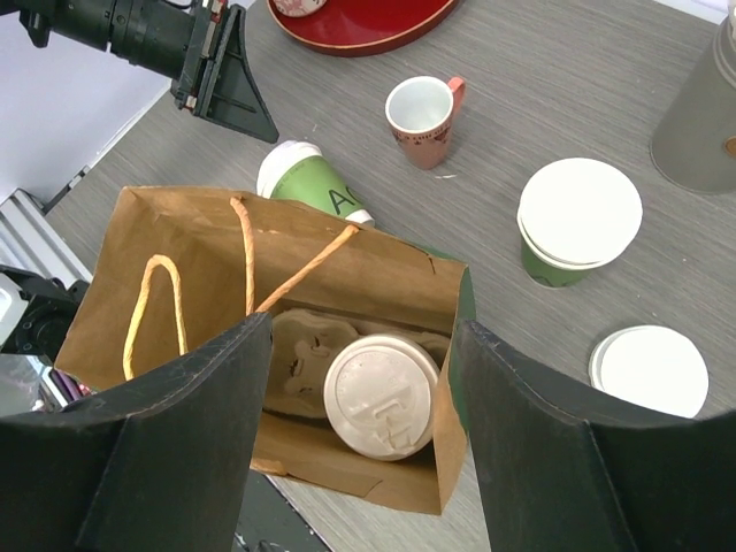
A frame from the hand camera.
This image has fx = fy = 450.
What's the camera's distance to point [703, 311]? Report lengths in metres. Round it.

The camera is 0.42 m from point [703, 311].

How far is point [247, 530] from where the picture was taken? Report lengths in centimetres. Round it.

About 44 cm.

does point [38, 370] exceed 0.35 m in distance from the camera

yes

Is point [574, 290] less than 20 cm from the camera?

no

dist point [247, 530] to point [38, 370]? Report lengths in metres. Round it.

I get 0.34 m.

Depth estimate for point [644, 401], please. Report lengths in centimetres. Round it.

The depth is 38 cm.

